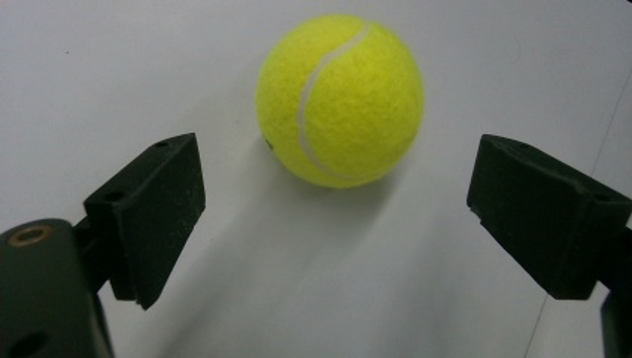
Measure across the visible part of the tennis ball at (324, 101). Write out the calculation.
Real size ≈ 6.0 cm
Endpoints: (257, 101), (422, 101)
Apparent size = 422 − 257 = 165 px
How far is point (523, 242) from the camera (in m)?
0.079
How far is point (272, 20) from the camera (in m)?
0.197
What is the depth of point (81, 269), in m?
0.055
